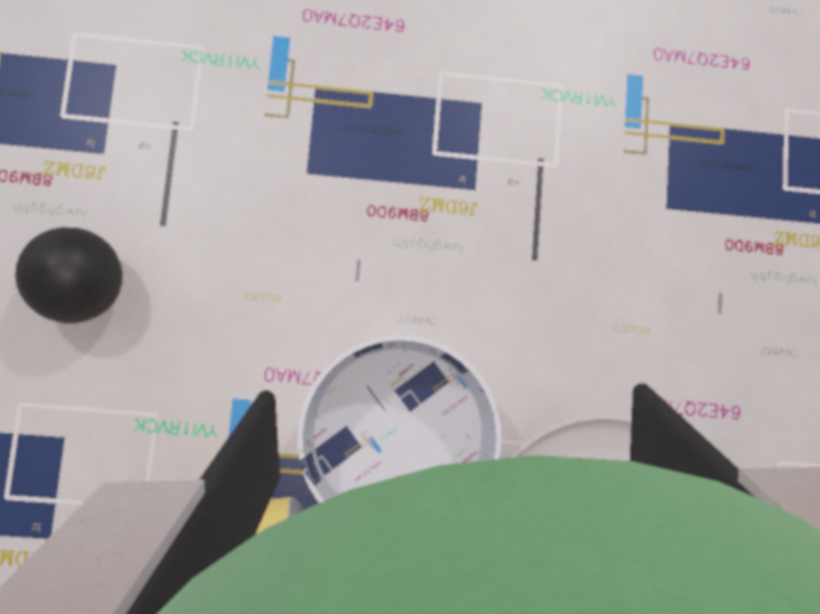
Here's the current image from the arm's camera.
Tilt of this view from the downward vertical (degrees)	8°
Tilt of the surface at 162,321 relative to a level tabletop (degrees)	0°
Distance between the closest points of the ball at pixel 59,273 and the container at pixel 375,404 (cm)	15.2 centimetres
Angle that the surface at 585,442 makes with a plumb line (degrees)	77°
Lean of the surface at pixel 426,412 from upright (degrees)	90°
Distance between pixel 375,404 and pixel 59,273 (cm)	22.9 centimetres
